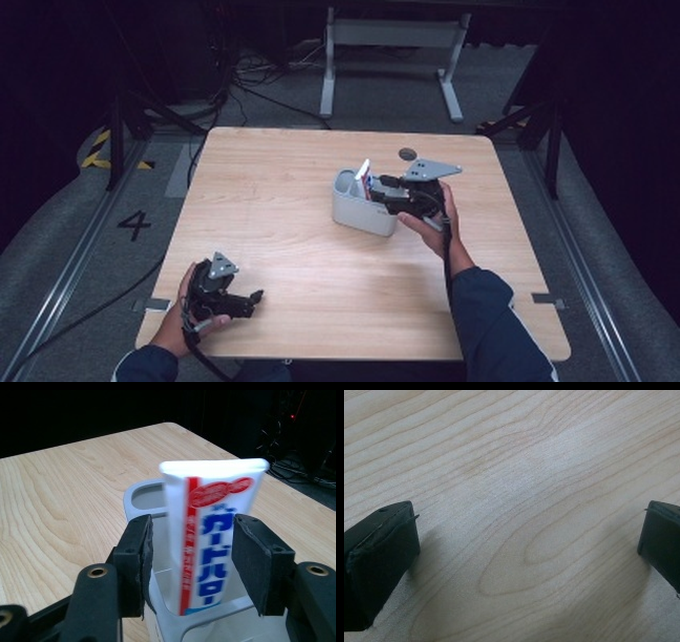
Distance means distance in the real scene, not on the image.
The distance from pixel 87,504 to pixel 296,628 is 314 mm.
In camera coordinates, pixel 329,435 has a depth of 1459 mm.
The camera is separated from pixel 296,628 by 64 mm.
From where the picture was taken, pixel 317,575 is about 63 mm away.
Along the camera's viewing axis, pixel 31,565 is 253 mm out.
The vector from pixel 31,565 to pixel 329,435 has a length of 1804 mm.
